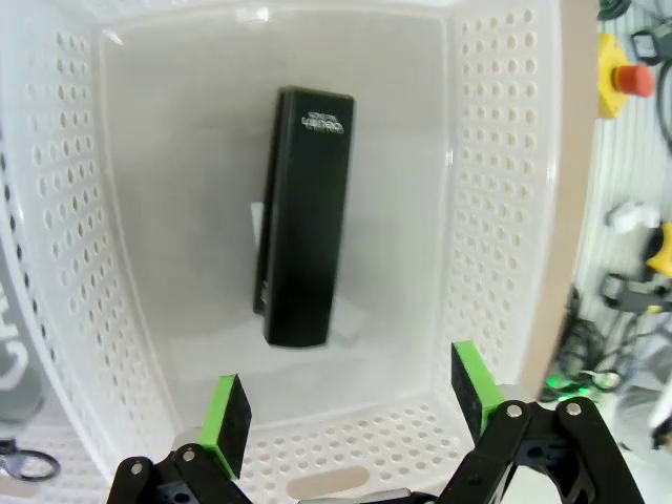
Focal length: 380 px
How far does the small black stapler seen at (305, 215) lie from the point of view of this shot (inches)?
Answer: Roughly 6.0 inches from the viewpoint.
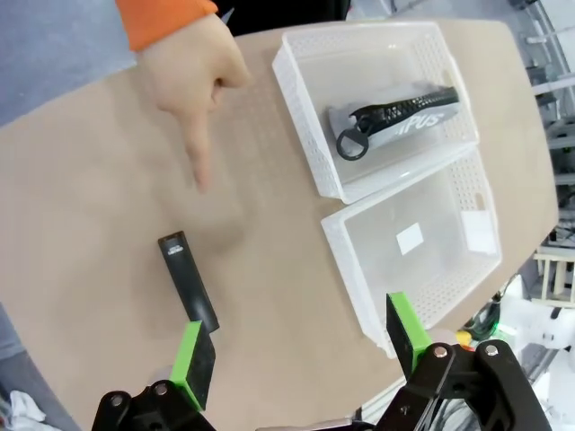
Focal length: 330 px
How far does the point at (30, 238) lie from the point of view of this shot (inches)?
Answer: Roughly 11.9 inches from the viewpoint.
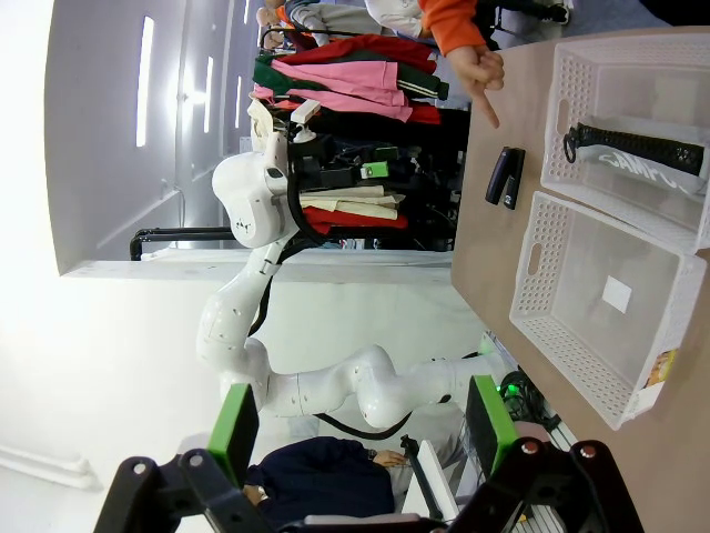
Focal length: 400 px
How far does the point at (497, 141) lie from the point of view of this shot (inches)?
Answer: Roughly 31.2 inches from the viewpoint.
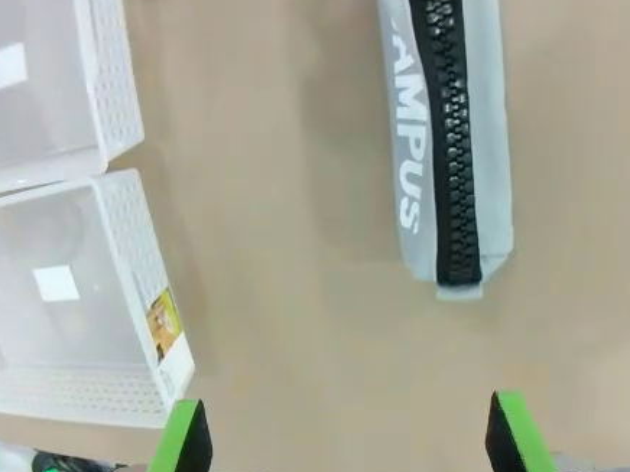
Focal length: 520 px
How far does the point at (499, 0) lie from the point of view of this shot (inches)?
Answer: Roughly 12.4 inches from the viewpoint.
